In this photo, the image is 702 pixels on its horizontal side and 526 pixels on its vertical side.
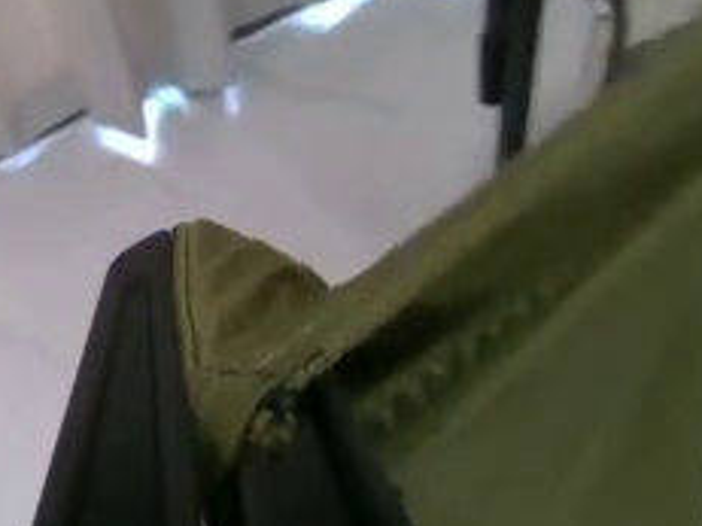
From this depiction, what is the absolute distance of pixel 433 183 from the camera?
55.89 inches

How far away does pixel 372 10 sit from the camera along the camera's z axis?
65.38 inches

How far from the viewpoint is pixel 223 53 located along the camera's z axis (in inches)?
58.09

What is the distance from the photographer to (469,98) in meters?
1.51

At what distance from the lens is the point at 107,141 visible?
1.50 metres

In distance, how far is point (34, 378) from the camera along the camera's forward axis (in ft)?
4.05

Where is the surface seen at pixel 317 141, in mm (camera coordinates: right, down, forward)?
(-54, -178, 1482)

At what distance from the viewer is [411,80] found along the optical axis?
5.100ft

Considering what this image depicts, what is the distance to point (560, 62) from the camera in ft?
5.08

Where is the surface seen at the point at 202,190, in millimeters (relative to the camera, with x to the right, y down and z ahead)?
(-217, -107, 1433)

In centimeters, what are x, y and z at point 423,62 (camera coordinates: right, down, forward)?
(10.1, -30.4, 157.6)

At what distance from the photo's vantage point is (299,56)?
1.60m
